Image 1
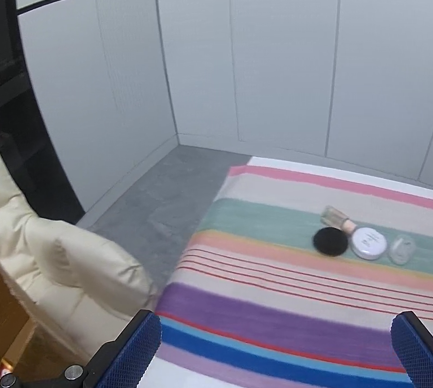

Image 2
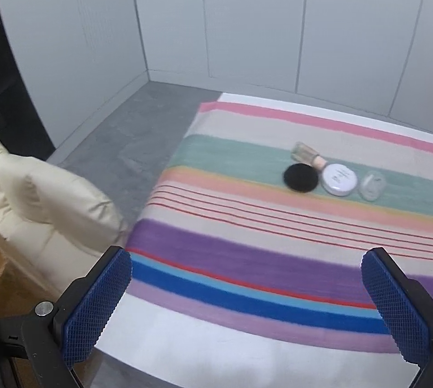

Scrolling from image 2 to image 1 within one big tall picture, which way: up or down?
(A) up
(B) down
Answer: A
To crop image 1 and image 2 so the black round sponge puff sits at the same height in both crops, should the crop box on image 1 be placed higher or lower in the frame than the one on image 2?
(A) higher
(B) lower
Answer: B
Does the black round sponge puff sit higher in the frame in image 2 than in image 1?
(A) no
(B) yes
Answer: B
